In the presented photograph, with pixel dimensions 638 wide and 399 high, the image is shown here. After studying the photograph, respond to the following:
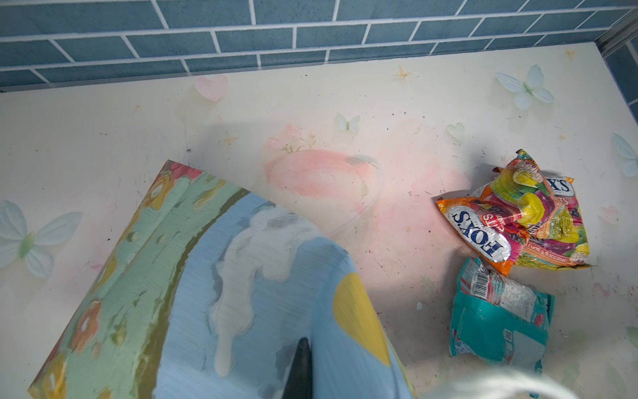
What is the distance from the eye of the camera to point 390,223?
0.347m

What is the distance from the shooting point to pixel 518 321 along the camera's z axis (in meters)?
0.301

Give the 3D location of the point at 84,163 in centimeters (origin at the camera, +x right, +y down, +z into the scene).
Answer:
(-32.7, -7.5, 32.4)

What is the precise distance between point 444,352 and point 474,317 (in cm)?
6.9

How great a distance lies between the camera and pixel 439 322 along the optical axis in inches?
12.72

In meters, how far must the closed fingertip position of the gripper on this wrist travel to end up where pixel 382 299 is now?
0.257

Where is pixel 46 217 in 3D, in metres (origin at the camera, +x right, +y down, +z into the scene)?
(-0.359, -0.003, 0.304)

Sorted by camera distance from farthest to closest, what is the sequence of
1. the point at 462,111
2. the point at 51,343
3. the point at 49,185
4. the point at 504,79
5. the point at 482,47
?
1. the point at 482,47
2. the point at 504,79
3. the point at 462,111
4. the point at 49,185
5. the point at 51,343

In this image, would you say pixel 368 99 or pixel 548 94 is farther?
pixel 548 94

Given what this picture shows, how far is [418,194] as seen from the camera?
14.28 inches

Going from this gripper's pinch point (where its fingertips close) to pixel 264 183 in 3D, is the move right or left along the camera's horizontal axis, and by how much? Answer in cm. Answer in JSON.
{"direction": "left", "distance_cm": 6.9}

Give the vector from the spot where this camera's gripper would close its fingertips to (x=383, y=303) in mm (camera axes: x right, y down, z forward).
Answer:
(106, 63, 227)

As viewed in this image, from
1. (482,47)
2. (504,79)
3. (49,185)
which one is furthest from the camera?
(482,47)

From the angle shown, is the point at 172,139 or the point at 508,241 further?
the point at 172,139

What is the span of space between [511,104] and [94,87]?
0.718 meters

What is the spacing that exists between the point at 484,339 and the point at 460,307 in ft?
0.131

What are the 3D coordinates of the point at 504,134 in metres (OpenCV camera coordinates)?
(0.351, -0.142, 0.405)

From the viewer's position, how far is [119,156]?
331 millimetres

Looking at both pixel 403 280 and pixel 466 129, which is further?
pixel 466 129

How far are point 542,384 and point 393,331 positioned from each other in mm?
229

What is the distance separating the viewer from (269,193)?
1.114ft

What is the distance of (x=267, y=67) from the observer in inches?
16.01

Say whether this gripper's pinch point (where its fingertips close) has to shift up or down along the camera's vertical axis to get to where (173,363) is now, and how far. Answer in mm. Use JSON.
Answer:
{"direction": "down", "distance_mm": 17}

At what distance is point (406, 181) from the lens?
0.366 m

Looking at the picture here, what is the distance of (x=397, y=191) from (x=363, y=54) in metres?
0.263

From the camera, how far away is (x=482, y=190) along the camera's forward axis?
344mm

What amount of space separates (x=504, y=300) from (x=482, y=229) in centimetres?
9.0
